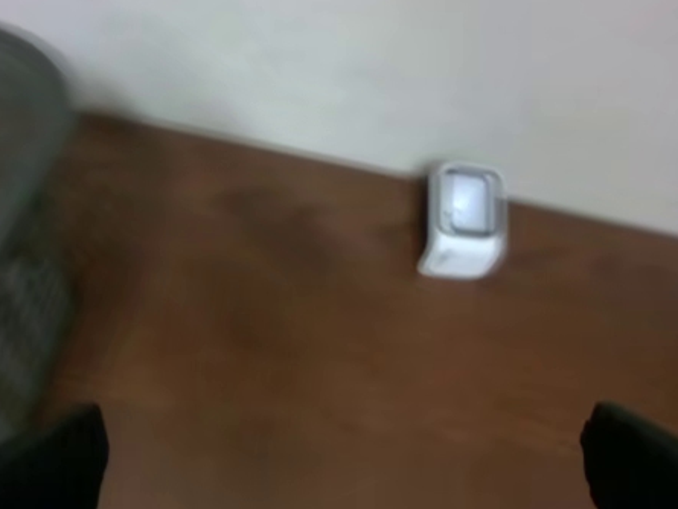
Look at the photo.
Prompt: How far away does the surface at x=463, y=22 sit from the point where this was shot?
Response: That's 19.7 inches.

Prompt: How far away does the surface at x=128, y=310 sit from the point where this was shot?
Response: That's 20.1 inches.

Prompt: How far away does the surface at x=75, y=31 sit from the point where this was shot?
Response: That's 21.1 inches.

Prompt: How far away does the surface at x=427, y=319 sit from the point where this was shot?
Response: That's 23.4 inches.

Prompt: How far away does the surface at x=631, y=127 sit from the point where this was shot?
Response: That's 23.9 inches.

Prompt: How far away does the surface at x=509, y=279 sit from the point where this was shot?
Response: That's 25.9 inches.

